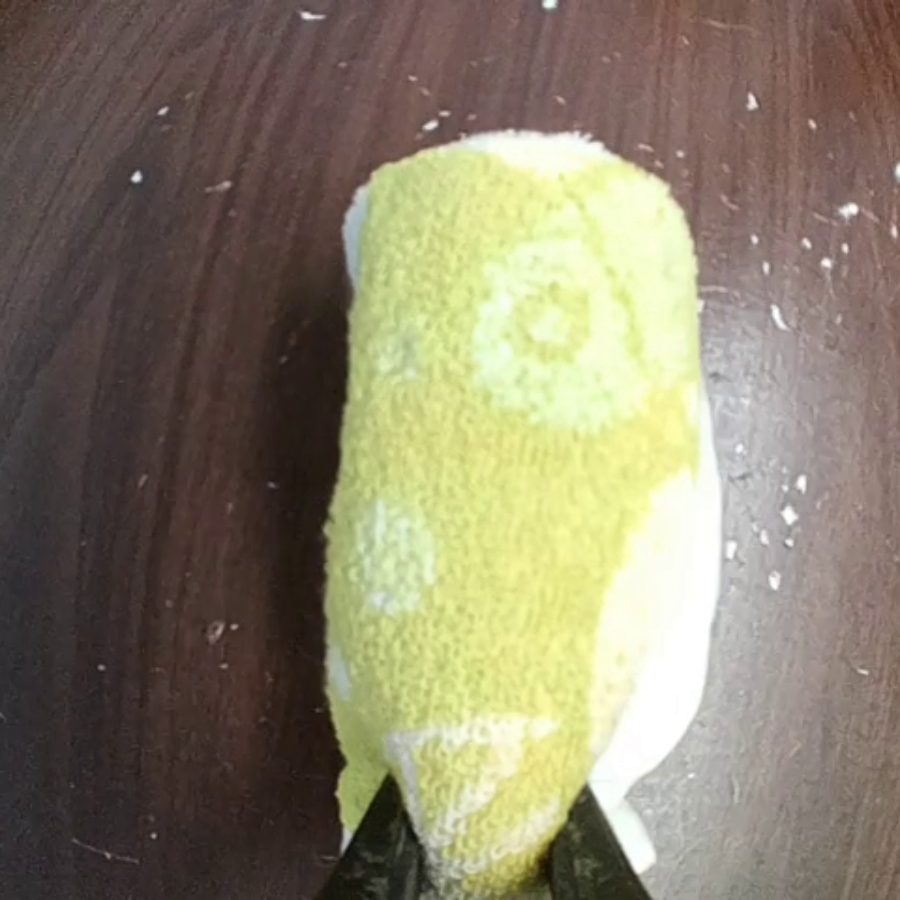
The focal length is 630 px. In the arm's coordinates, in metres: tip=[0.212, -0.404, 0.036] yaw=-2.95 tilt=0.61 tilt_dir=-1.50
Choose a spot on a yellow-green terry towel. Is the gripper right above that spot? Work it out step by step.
Yellow-green terry towel: at (525, 516)
Spot straight below the gripper: (483, 796)
Error right in the picture ≈ 0.002 m
Error up in the picture ≈ 0.042 m
Picture right, in the arm's axes = (cos(yaw), sin(yaw)) = (cos(-2.95), sin(-2.95)) = (-0.982, -0.190)
Picture up, in the arm's axes = (-sin(yaw), cos(yaw)) = (0.190, -0.982)
Move = error right · picture right + error up · picture up = 0.002 · (-0.982, -0.190) + 0.042 · (0.190, -0.982) = (0.006, -0.042) m
Target = tip + move = (0.212, -0.404) + (0.006, -0.042) = (0.218, -0.446) m
Distance to move = √(0.006² + (-0.042)²) = 0.042 m
Lined up (within 0.02 m)? 0.042 ≥ 0.02, so no
